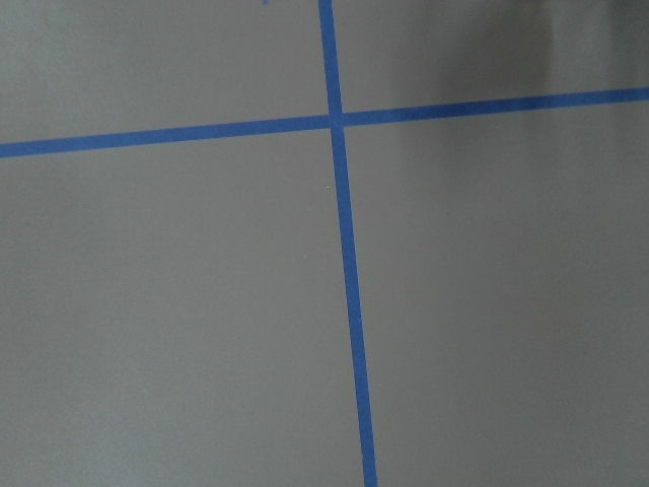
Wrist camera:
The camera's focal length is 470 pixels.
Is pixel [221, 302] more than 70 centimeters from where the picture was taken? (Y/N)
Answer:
N.
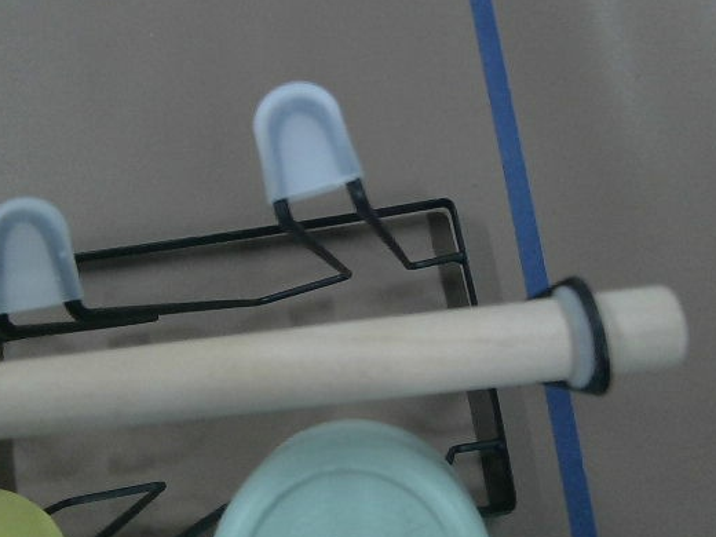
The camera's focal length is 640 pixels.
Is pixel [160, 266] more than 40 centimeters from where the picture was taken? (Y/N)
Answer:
N.
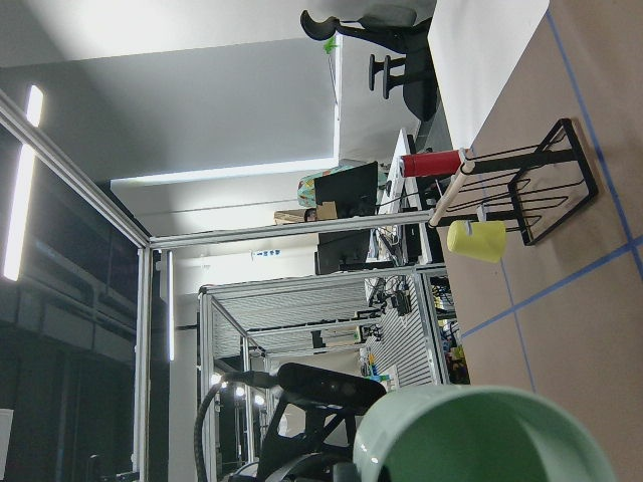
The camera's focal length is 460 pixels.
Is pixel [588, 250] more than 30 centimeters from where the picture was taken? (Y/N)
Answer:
Y.
